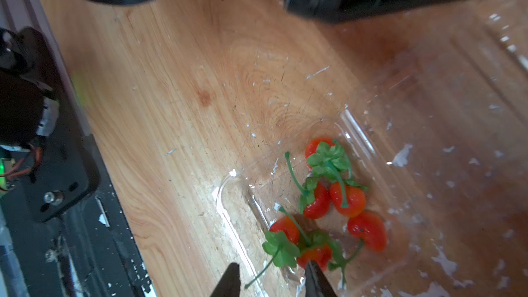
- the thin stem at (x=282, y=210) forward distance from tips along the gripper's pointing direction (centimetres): 6
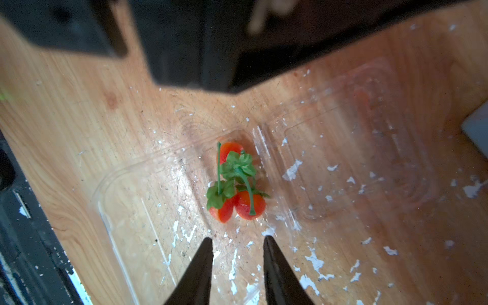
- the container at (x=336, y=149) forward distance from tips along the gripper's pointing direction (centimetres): 7
